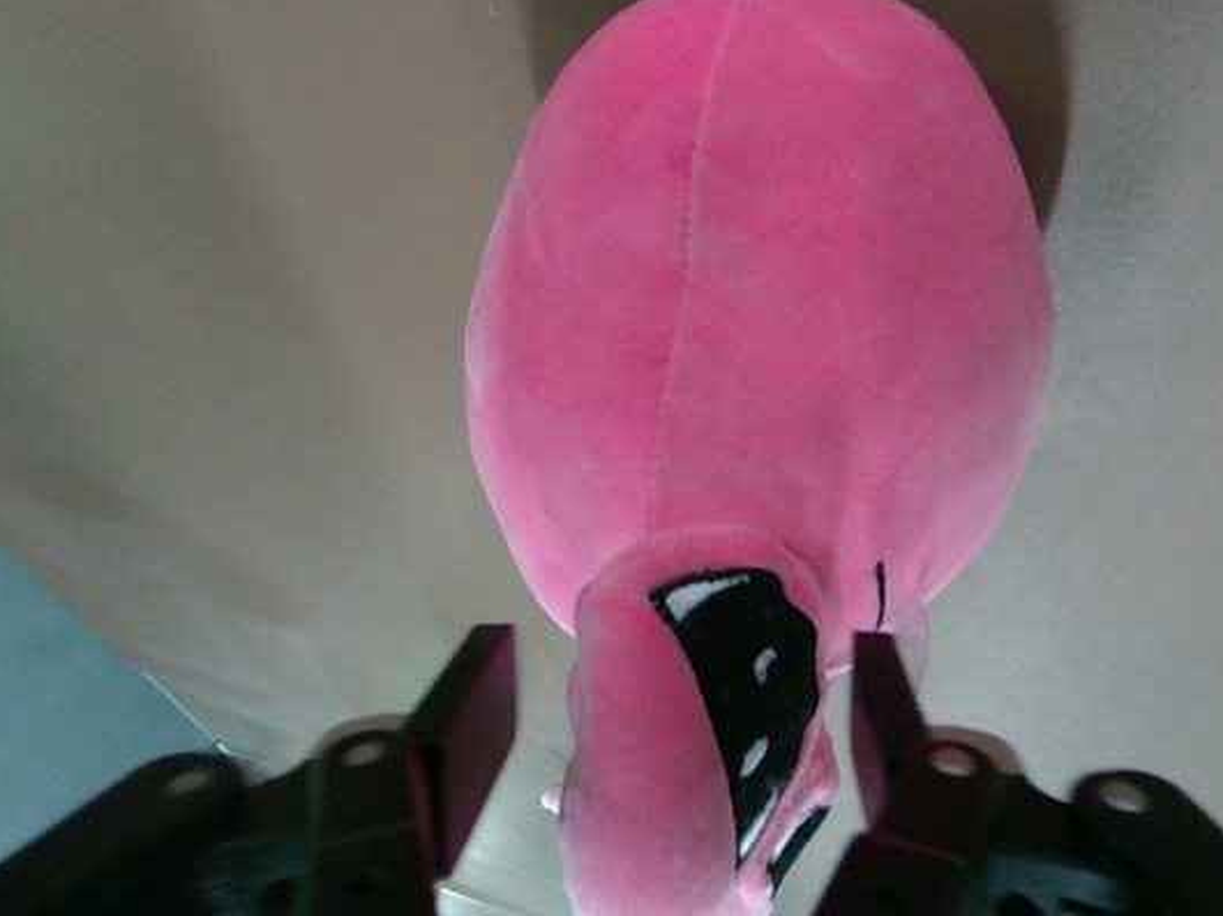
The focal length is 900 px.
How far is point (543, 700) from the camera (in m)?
0.617
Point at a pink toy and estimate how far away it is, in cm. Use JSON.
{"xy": [762, 314], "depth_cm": 15.9}
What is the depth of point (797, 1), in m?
0.176
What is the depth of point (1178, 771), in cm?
42.7
